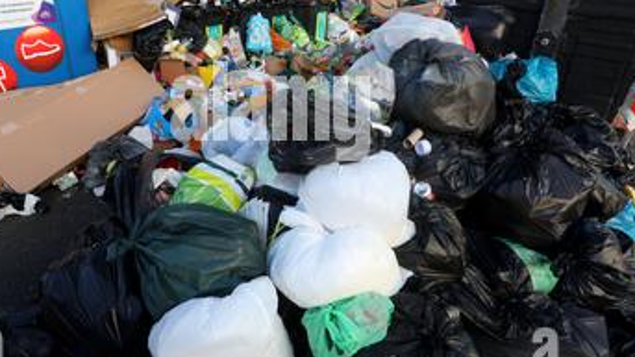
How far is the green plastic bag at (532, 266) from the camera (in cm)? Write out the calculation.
Endpoints: (509, 240), (545, 294)
True span ≈ 27.0 cm
Span in the image = √((545 − 509)² + (294 − 240)²) = 65 px
Focal length ≈ 450 px
Distance from the camera = focal length × true span ÷ span in the image = 450 × 27.0 ÷ 65 = 186.9 cm
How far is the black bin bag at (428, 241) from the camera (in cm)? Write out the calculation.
Endpoints: (431, 200), (431, 285)
True span ≈ 32.0 cm
Span in the image = 285 − 200 = 85 px
Distance from the camera = focal length × true span ÷ span in the image = 450 × 32.0 ÷ 85 = 169.4 cm
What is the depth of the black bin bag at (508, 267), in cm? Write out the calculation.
Endpoints: (468, 255), (558, 278)
True span ≈ 38.3 cm
Span in the image = √((558 − 468)² + (278 − 255)²) = 93 px
Distance from the camera = focal length × true span ÷ span in the image = 450 × 38.3 ÷ 93 = 185.3 cm
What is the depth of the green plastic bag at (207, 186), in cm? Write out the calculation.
Endpoints: (177, 183), (253, 183)
True span ≈ 32.8 cm
Span in the image = 253 − 177 = 76 px
Distance from the camera = focal length × true span ÷ span in the image = 450 × 32.8 ÷ 76 = 194.2 cm
